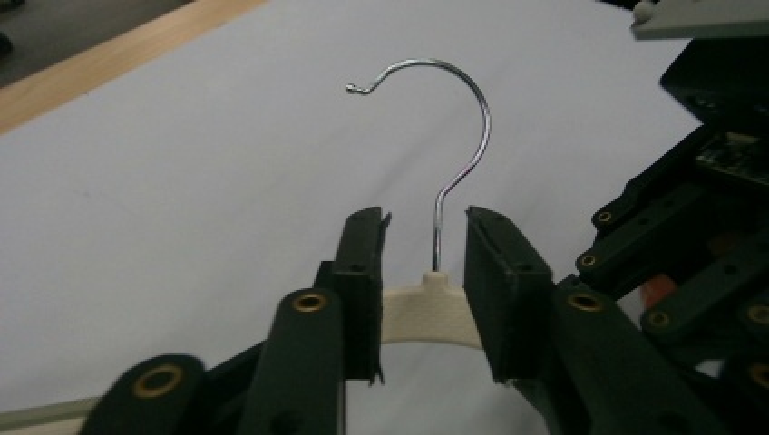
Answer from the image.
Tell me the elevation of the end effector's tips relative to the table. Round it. The tips are 10 cm up.
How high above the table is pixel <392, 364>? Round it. Its height is 0 cm.
